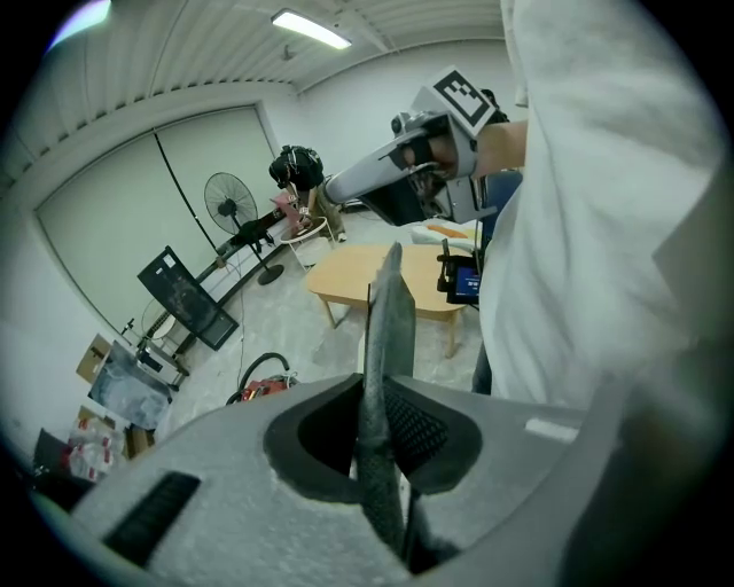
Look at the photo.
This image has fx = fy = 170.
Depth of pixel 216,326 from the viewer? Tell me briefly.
1.43 m or so.
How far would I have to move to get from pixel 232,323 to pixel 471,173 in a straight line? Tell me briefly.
Close to 2.18 m.
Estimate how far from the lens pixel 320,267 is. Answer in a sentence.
Pixel 320,267 sits about 1.11 m away.
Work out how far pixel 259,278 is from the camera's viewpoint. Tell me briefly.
2.24 m.
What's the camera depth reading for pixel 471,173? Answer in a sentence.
The depth is 0.14 m.
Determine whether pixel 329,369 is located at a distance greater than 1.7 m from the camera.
no
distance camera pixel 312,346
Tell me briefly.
Approximately 1.24 m.
